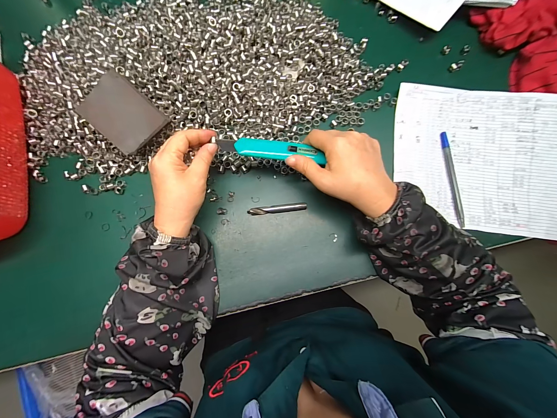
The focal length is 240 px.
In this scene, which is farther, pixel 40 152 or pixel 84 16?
pixel 84 16

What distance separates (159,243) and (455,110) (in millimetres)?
443

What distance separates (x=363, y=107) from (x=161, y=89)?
0.947 feet

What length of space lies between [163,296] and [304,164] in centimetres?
20.9

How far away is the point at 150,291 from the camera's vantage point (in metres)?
0.243

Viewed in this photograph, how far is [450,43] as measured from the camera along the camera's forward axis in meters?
0.376

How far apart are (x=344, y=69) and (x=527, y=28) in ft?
0.903

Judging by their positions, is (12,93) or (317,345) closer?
(317,345)

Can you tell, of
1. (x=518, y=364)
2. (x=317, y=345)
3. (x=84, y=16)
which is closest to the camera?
(x=518, y=364)

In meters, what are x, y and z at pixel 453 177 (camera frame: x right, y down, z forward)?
(0.248, -0.045, 0.334)

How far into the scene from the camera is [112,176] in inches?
13.00

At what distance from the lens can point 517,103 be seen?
348mm

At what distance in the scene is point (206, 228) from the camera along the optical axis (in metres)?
0.321

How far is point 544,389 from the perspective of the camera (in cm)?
17.5

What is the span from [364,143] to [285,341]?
261 millimetres

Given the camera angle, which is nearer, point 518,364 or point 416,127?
point 518,364

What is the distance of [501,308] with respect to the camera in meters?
0.236

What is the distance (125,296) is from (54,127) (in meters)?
0.263

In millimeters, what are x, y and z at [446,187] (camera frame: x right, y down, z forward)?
(239, -31, 337)

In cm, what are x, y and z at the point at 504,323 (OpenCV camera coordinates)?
(21.6, 10.9, 22.6)

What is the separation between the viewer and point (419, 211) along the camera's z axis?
0.244 m

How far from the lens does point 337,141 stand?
0.806 feet

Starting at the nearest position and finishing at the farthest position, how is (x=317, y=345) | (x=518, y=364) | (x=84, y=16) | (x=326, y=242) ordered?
(x=518, y=364)
(x=317, y=345)
(x=326, y=242)
(x=84, y=16)
